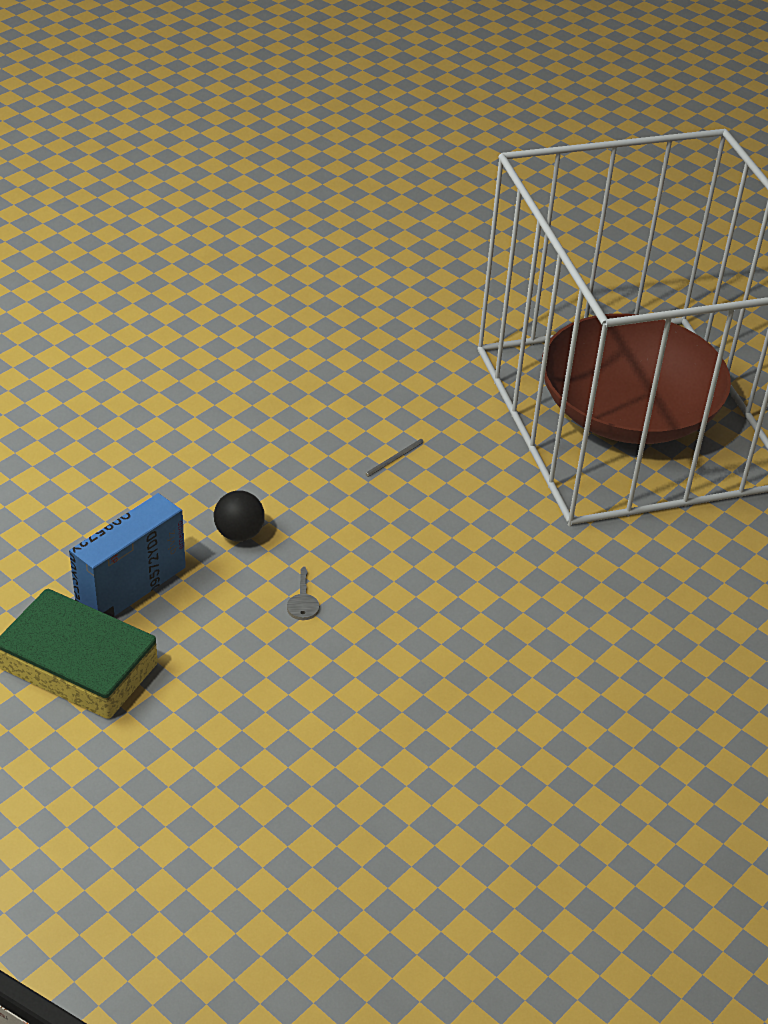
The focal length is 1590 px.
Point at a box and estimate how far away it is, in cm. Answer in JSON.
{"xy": [129, 556], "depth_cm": 124.7}
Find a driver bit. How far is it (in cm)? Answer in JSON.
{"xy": [394, 457], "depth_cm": 142.3}
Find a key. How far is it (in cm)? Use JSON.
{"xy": [303, 601], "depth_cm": 129.0}
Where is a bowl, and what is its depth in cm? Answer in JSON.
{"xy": [635, 379], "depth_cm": 152.0}
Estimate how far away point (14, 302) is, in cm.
157.0
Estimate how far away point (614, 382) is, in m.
1.516
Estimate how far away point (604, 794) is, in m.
1.168
